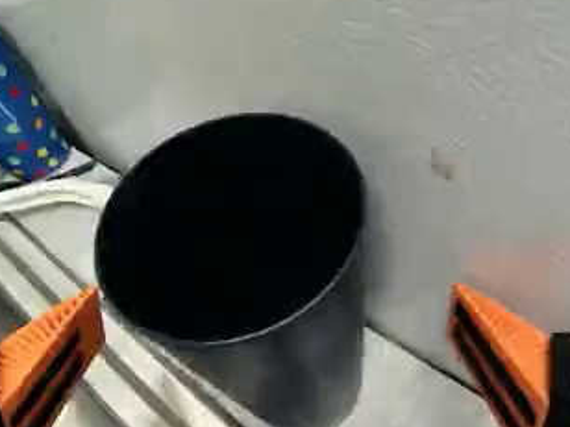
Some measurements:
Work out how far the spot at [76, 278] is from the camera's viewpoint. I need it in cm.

34.6

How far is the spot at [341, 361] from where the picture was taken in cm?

16.7

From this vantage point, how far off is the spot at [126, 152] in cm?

37.4

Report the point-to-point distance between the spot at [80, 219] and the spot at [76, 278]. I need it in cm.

6.0

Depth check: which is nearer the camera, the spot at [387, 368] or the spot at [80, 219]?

spot at [387, 368]

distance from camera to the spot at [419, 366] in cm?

25.9

